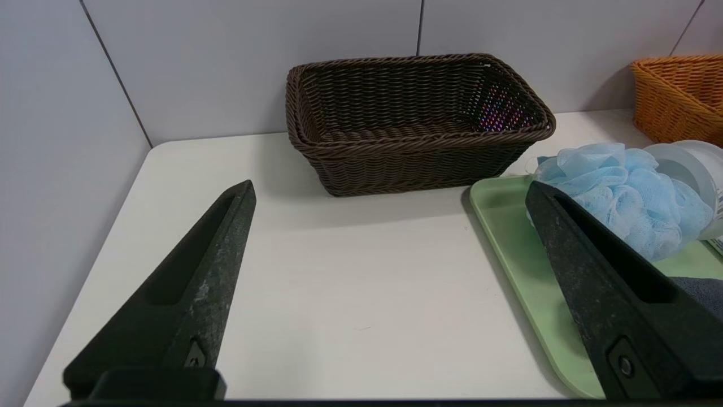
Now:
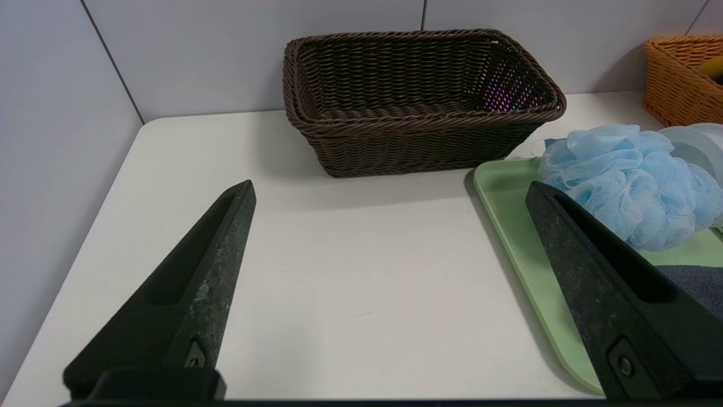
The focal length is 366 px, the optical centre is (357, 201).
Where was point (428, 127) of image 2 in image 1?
[424, 148]
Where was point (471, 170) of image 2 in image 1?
[467, 188]
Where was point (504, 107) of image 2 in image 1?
[497, 127]
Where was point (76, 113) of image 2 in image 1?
[90, 139]
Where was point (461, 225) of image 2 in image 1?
[458, 241]
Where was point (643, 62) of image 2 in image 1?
[630, 82]
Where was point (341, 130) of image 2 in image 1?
[341, 152]
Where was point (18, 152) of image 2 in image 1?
[37, 177]
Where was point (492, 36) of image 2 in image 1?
[484, 60]
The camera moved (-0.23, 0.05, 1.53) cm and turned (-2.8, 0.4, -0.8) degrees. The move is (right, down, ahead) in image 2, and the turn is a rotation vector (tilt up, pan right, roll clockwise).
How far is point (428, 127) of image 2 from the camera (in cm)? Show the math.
Same point in image 1: (424, 148)
Lens distortion: small
With the camera's turn undone = (424, 148) rotated by (2.8, -0.4, 0.8) degrees = (423, 131)
Shift in x = 423 - 428 = -5 px, too small to triangulate
Depth: about 35.8 cm
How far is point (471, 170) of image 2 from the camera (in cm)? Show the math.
Same point in image 1: (467, 188)
Lens distortion: small
With the camera's turn undone = (467, 188) rotated by (2.8, -0.4, 0.8) degrees = (465, 172)
Shift in x = 465 - 471 = -6 px, too small to triangulate
Depth: about 44.8 cm
